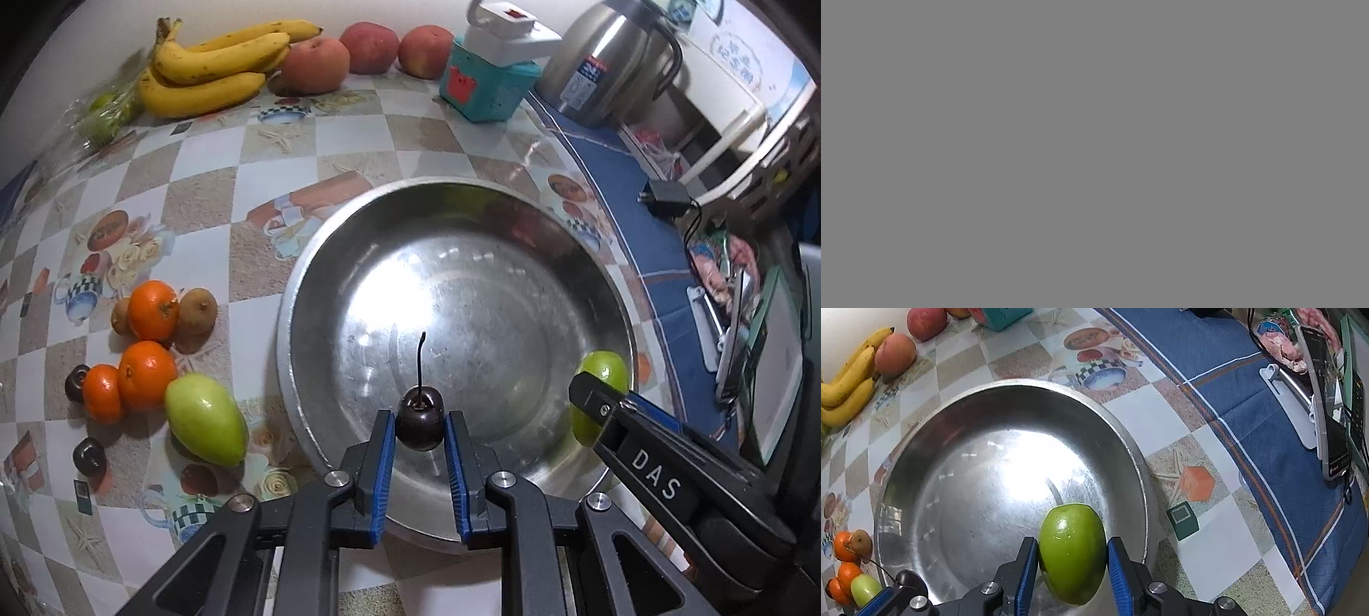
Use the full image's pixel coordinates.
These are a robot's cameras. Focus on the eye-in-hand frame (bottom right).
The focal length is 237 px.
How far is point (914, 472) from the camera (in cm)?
19.1
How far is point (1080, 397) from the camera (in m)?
0.167
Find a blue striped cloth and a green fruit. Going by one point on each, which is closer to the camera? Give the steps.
Blue striped cloth: pixel (1225, 378), depth: about 19.3 cm
Green fruit: pixel (1073, 552), depth: about 10.8 cm
Comparison: 10.8 < 19.3
Answer: green fruit
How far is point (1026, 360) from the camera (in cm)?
23.0
